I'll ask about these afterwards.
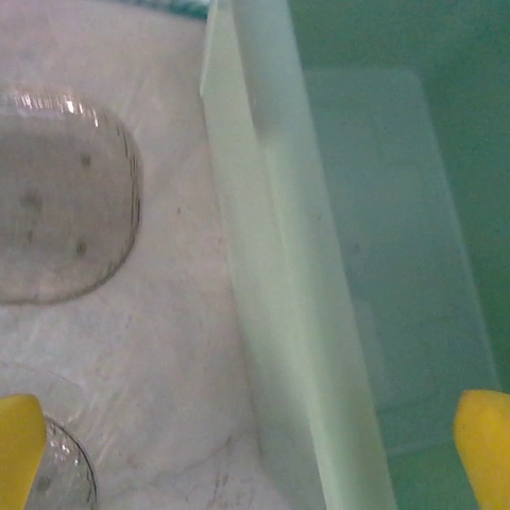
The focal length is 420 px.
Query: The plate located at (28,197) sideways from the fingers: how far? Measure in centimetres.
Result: left 14.4
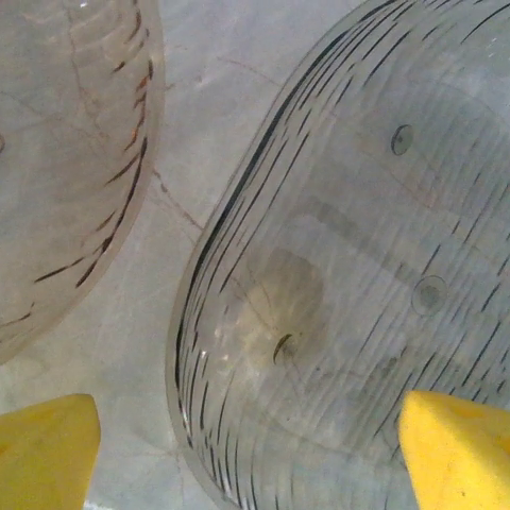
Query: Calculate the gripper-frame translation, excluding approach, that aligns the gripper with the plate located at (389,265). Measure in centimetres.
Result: right 4.0 / up 1.9
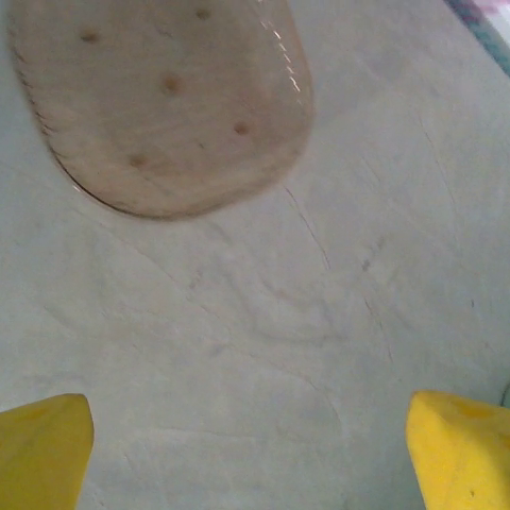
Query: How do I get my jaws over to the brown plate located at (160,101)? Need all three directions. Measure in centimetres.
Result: left 4.5 / up 4.9 / forward 17.0
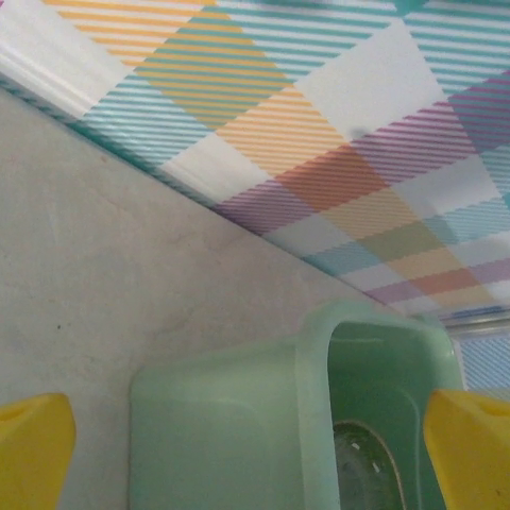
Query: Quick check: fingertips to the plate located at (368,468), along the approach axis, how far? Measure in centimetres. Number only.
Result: 20.8
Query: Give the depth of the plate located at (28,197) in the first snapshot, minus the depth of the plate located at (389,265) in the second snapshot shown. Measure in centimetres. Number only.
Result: 15.9
